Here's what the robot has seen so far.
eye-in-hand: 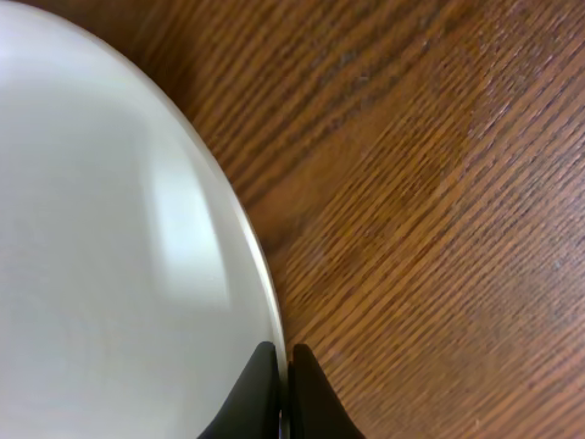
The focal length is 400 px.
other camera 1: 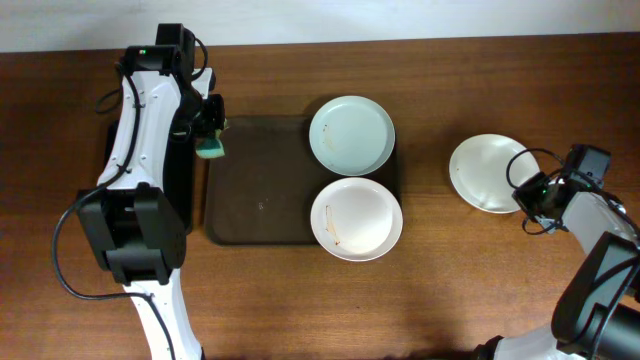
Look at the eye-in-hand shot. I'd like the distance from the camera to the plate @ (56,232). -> About 0.124m.
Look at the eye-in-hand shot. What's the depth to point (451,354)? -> About 0.106m.
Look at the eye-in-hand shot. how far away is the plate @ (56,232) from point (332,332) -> About 0.092m.
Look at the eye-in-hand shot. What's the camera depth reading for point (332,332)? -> About 0.112m.
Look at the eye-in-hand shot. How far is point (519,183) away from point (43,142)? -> About 0.136m.
